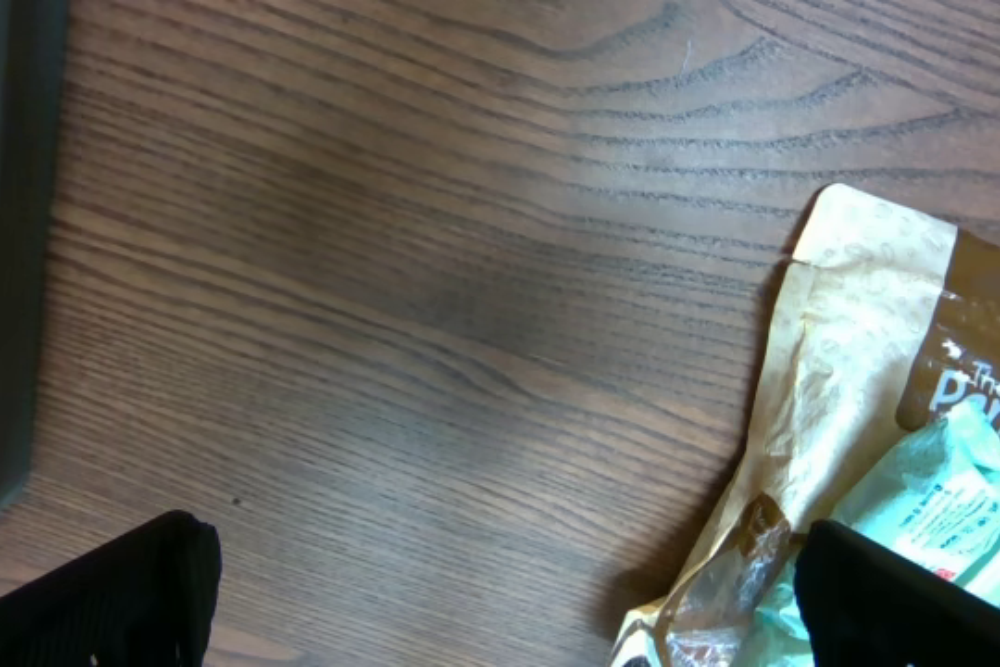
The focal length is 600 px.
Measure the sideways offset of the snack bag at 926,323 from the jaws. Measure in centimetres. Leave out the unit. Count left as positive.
-13.6
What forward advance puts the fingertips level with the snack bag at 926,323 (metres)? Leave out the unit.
0.101
